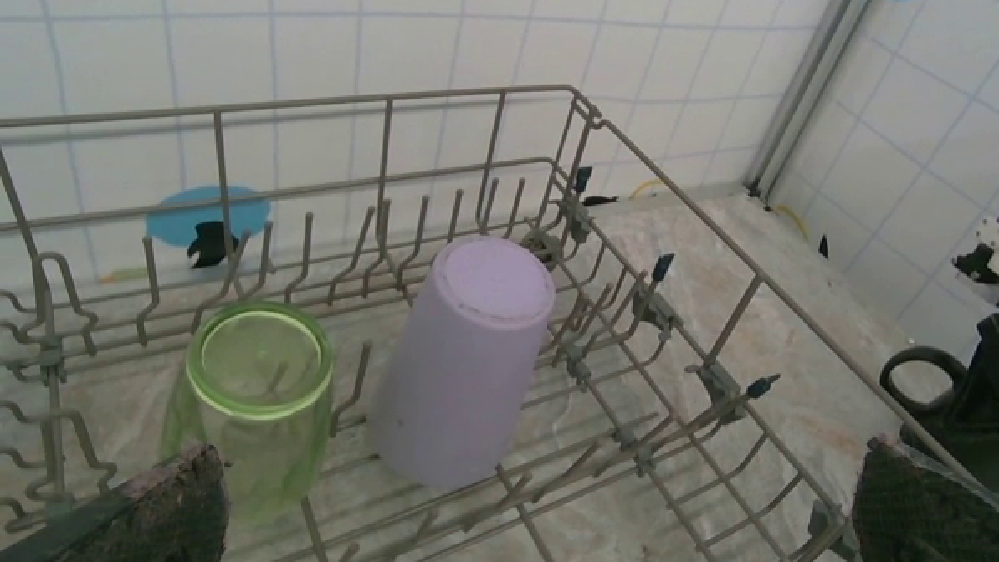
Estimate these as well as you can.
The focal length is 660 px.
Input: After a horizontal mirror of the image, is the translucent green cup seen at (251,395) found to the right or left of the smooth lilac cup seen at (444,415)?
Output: Right
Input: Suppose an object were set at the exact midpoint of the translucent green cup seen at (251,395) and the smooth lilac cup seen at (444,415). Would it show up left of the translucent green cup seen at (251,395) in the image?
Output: No
